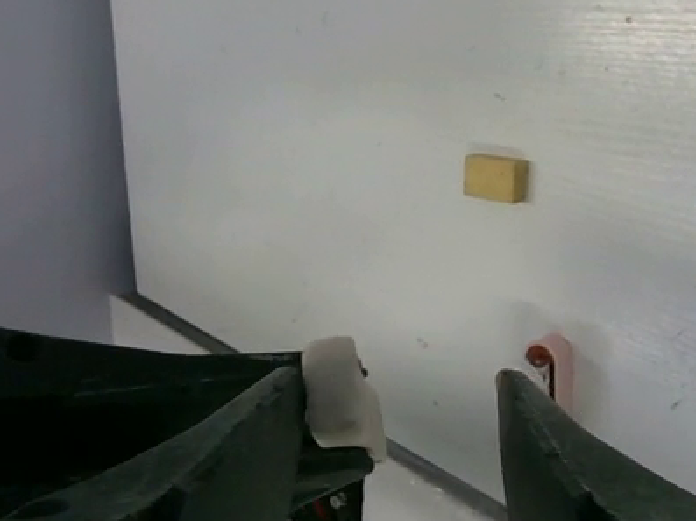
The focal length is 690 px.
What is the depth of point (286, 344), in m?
0.540
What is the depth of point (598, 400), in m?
0.357
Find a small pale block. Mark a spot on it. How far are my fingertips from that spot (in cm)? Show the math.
Where the fingertips would meet: at (398, 385), depth ≈ 14.9 cm
Small pale block: at (493, 178), depth ≈ 35.7 cm
Ahead = object depth − fingertip depth = 35.7 − 14.9 = 20.8 cm
Right of the fingertips ≈ 4.1 cm
Down from the fingertips ≈ -8.1 cm
Distance = √(ahead² + right² + down²) = √(20.8² + 4.1² + (-8.1)²) = 22.7 cm
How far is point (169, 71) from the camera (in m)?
0.564
